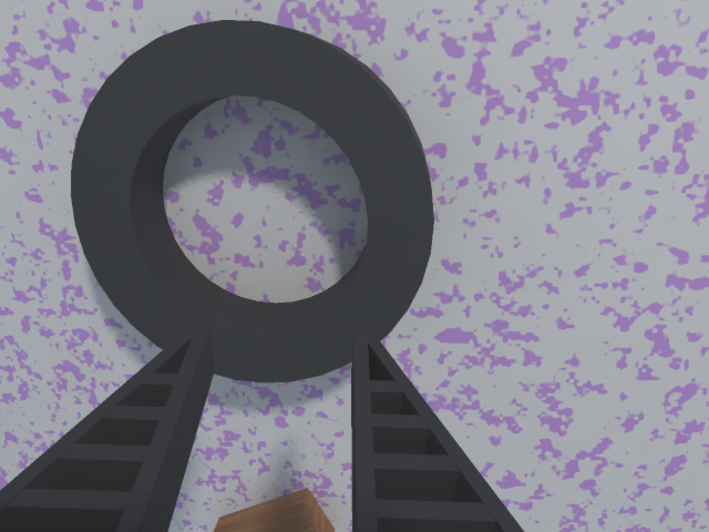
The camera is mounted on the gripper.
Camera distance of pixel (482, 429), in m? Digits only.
0.210
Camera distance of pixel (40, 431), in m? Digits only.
0.235
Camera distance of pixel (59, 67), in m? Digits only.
0.177
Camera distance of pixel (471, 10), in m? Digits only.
0.159
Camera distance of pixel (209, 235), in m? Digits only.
0.193
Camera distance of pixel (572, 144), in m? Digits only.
0.169
